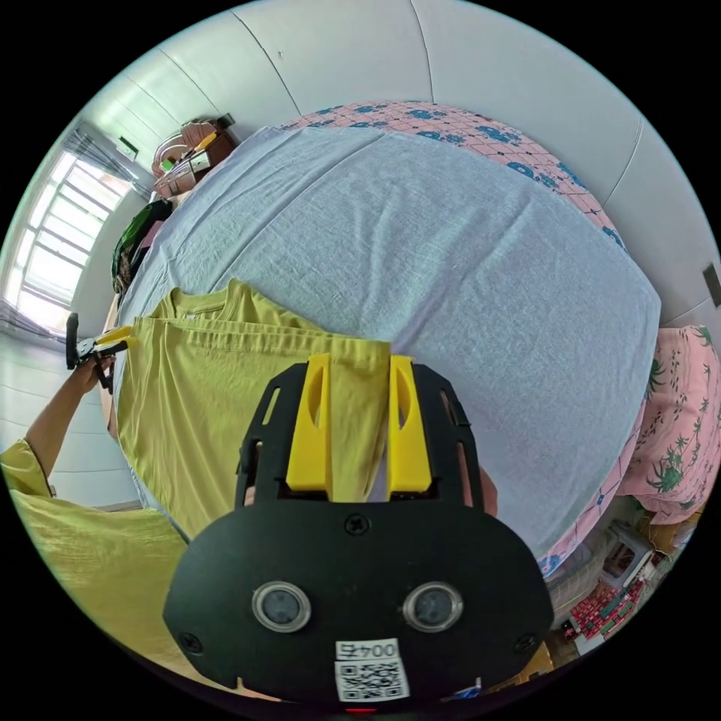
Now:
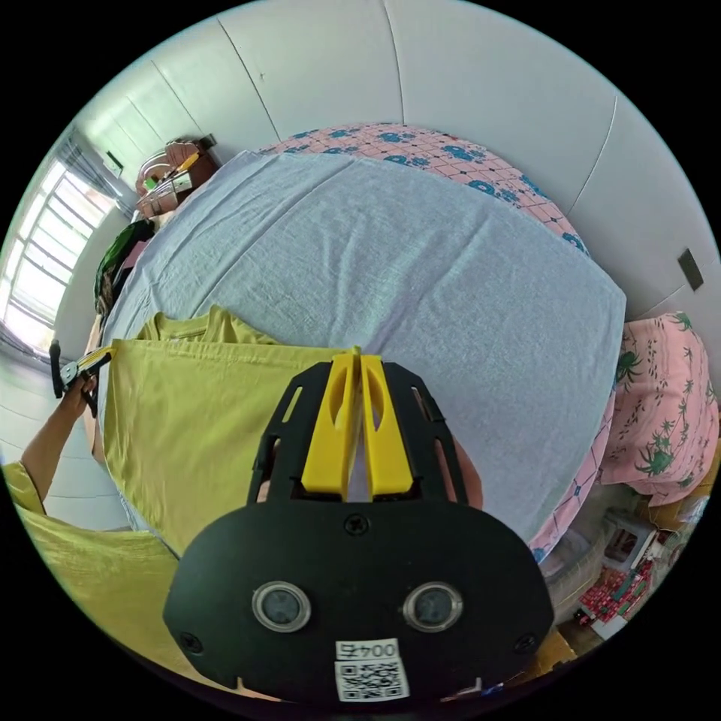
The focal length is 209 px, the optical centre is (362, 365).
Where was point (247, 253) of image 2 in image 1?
[270, 225]
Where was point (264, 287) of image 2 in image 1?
[289, 259]
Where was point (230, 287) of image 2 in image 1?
[251, 260]
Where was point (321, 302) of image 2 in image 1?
[351, 277]
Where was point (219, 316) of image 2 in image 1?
[239, 291]
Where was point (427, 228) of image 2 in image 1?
[468, 205]
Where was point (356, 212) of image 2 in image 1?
[389, 185]
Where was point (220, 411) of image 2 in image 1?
[236, 393]
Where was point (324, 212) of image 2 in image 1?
[354, 184]
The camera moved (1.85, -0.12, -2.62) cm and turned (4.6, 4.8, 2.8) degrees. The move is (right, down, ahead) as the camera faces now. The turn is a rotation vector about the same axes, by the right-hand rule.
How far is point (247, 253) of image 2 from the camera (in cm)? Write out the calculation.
In image 1: (270, 225)
Lens distortion: too large to triangulate
Depth ~ 34.3 cm
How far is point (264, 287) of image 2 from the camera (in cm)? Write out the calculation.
In image 1: (289, 259)
Lens distortion: too large to triangulate
Depth ~ 31.1 cm
